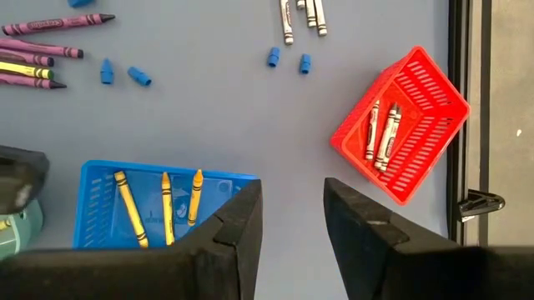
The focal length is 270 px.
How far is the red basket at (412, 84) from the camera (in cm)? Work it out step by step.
Physical span ≈ 15.2 cm
Opposite edges: (364, 175), (443, 74)
Span in pixels = sqrt((443 - 364)^2 + (175 - 74)^2) = 128 px
Depth = focal length * physical span / span in pixels = 270 * 15.2 / 128 = 32.1 cm
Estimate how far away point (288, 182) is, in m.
0.328
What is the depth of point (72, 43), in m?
0.259
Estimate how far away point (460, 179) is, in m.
0.385
